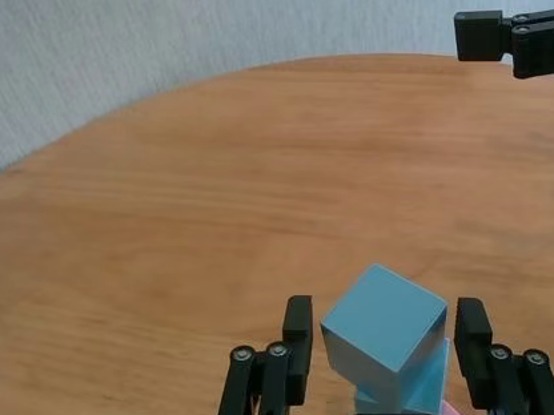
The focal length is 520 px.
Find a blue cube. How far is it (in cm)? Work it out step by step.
Pixel: (382, 330)
Edge pixels: (336, 305), (427, 361)
Span in pixels = sqrt((427 - 336)^2 + (361 - 305)^2) = 107 px
Physical span: about 3.5 cm
Distance from the camera = focal length * physical span / span in pixels = 520 * 3.5 / 107 = 17.0 cm
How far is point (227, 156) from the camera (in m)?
0.390
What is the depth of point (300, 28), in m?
0.588
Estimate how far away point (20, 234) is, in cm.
34.6
